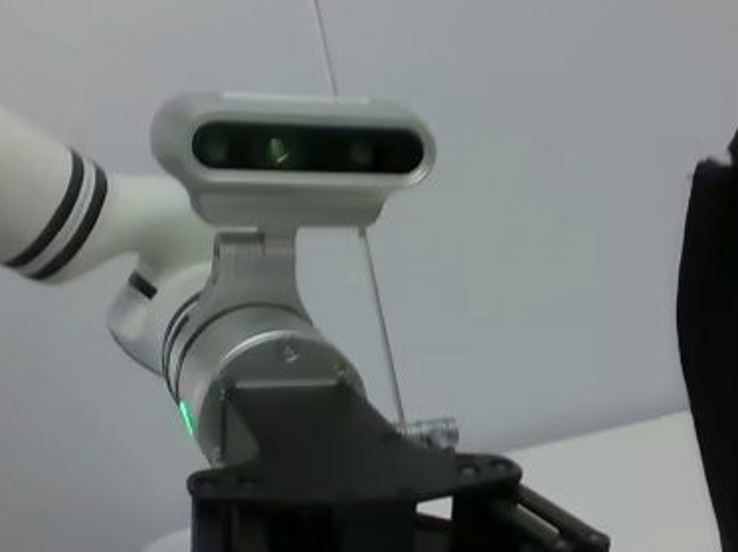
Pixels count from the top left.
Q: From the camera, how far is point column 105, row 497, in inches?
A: The depth is 31 in.
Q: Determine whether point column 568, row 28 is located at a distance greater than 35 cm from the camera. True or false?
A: true
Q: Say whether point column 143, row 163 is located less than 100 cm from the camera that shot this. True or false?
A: true
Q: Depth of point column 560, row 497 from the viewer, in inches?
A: Looks like 28 in.
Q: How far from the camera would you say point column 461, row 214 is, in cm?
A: Maybe 81 cm.
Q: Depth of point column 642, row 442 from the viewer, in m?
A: That's 0.79 m.
